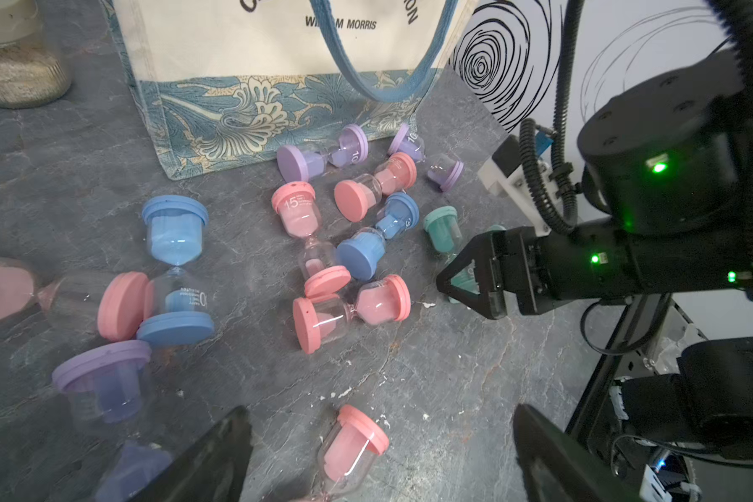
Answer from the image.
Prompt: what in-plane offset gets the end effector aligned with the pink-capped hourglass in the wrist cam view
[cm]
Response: 1.8 left; 11.2 down

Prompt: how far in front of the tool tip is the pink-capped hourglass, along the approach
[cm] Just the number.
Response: 6.0

